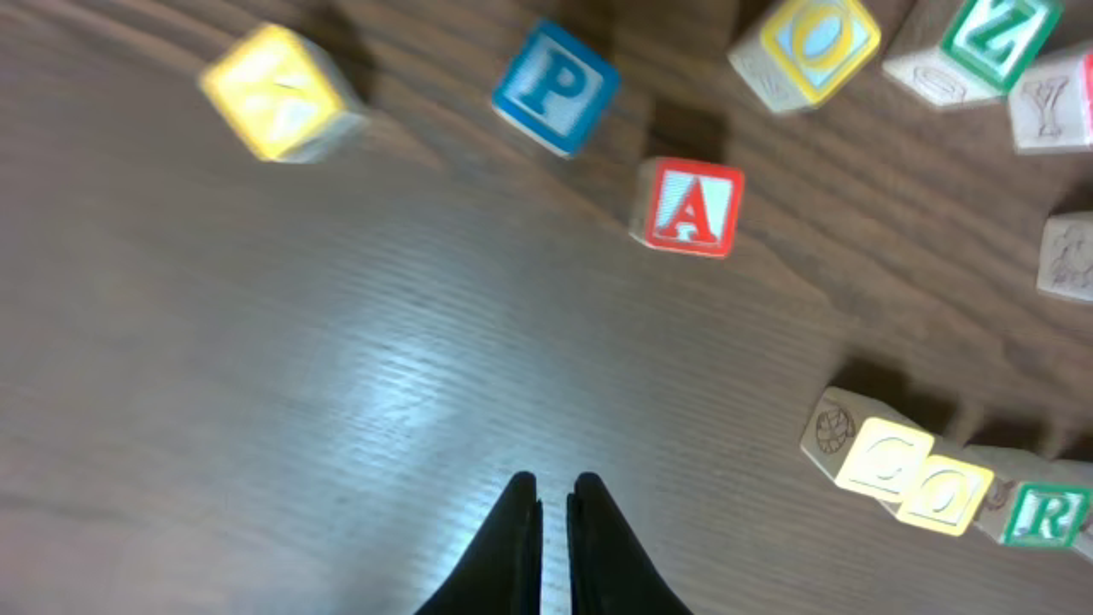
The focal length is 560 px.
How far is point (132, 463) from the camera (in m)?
0.227
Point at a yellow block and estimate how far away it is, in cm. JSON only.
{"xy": [890, 451], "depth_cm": 20.6}
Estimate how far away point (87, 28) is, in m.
0.189
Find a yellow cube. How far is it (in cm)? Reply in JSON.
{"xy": [275, 86], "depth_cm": 16.8}
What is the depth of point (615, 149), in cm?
20.5
